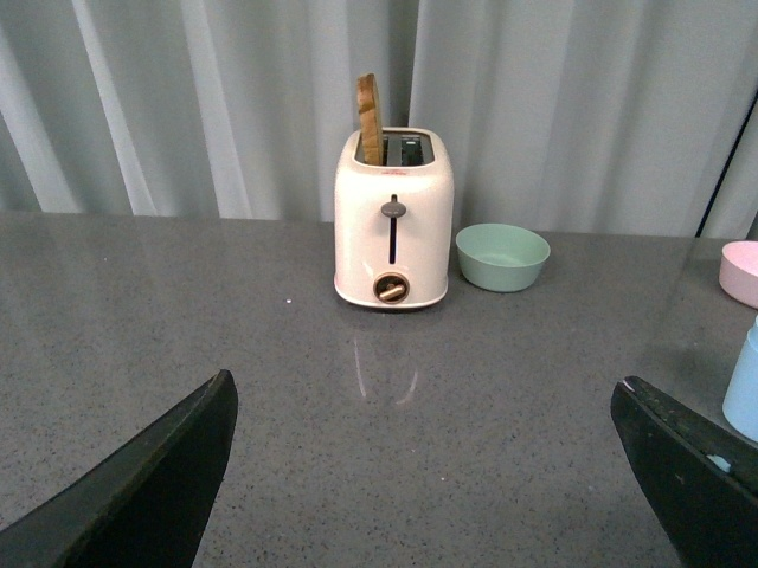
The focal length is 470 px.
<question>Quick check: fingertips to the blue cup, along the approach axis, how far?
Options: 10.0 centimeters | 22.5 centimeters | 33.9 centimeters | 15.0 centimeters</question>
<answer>22.5 centimeters</answer>
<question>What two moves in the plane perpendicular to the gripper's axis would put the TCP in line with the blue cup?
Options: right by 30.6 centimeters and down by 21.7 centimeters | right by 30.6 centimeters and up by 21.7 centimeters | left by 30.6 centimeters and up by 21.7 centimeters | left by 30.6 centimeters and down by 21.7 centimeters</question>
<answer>right by 30.6 centimeters and down by 21.7 centimeters</answer>
